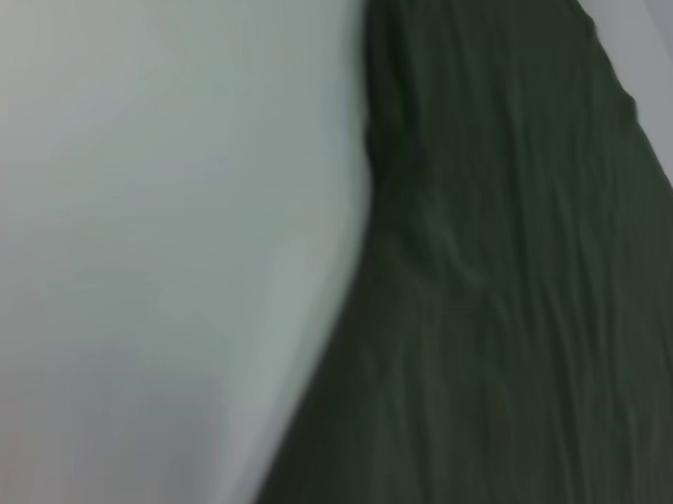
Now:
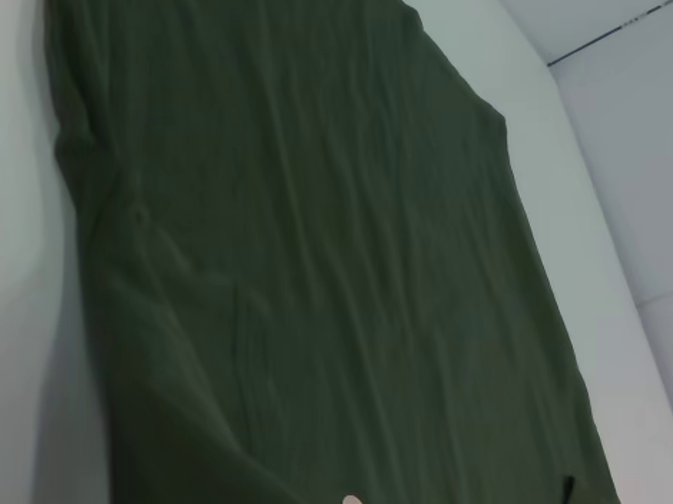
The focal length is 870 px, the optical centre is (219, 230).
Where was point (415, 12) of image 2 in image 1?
[633, 101]
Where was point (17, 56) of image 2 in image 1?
[350, 43]
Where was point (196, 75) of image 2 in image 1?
[467, 100]
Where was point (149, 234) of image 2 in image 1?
[436, 218]
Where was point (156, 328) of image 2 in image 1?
[434, 299]
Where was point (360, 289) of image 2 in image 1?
[573, 336]
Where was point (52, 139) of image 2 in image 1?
[367, 119]
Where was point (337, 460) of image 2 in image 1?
[547, 477]
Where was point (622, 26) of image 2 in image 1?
out of view
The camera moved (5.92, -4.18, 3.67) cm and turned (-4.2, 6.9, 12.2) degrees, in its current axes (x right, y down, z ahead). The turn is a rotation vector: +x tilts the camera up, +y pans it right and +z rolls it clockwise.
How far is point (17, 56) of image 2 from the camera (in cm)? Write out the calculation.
Match in image 1: (350, 43)
Lens distortion: small
Without the rotation = (350, 43) rotated by (4.2, -6.9, -12.2) degrees = (197, -35)
Shift in x = 197 - 17 = 180 px
Pixels from centre = 197 - 219 = -22 px
Depth = (focal length * move right - pixels from centre * move ahead) / shift = (870 * 5.92 - (-22) * 3.67) / 180 = (5150.4 - (-80.74)) / 180 = 5231.14 / 180 = 29.1 cm
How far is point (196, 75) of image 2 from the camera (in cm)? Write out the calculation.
Match in image 1: (467, 100)
Lens distortion: small
Without the rotation = (467, 100) rotated by (4.2, -6.9, -12.2) degrees = (321, 0)
Shift in x = 321 - 196 = 125 px
Pixels from centre = 321 - 219 = 102 px
Depth = (focal length * move right - pixels from centre * move ahead) / shift = (870 * 5.92 - 102 * 3.67) / 125 = (5150.4 - 374.34) / 125 = 4776.06 / 125 = 38.2 cm
